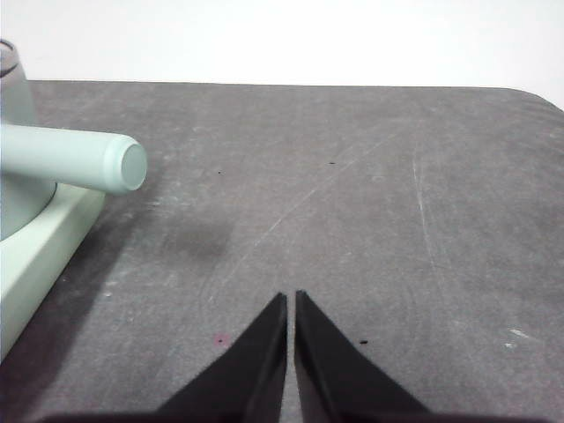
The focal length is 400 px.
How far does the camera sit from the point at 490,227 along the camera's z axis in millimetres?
356

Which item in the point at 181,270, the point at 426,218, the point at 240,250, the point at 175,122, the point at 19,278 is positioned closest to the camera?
the point at 19,278

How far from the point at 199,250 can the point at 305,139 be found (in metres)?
0.24

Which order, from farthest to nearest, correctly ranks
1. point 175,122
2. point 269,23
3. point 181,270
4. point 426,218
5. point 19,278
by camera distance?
point 269,23, point 175,122, point 426,218, point 181,270, point 19,278

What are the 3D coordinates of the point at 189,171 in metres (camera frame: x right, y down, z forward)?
(-0.107, -0.042, 0.427)

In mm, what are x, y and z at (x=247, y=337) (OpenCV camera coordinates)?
(-10, 30, 92)

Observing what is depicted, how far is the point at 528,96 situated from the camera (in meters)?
0.68

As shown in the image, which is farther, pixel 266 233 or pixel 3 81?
pixel 266 233

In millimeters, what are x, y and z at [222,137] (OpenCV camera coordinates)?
(-84, -93, 503)

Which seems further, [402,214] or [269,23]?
[269,23]

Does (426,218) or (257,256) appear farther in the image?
(426,218)

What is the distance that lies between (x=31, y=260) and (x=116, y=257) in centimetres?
8.3

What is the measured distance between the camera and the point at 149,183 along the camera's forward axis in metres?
0.40

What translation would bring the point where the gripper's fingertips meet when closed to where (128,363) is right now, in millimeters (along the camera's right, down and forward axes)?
(-95, 60, 110)

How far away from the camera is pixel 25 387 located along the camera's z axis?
218 mm

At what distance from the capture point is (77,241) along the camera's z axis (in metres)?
0.28

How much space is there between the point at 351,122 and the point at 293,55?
193 mm

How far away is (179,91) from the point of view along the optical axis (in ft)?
2.11

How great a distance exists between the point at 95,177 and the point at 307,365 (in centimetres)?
15.8

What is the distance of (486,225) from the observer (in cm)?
36.0

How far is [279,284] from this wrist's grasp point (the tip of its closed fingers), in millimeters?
170

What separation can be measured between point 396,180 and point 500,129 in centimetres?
22.6

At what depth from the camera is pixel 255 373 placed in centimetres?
7.7

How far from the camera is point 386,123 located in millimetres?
555

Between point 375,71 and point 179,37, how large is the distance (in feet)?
1.08

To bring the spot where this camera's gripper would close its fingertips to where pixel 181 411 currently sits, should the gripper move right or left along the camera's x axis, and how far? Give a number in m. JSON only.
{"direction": "left", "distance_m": 0.019}

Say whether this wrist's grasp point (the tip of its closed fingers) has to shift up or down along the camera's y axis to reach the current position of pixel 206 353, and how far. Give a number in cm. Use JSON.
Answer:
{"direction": "down", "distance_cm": 5.7}
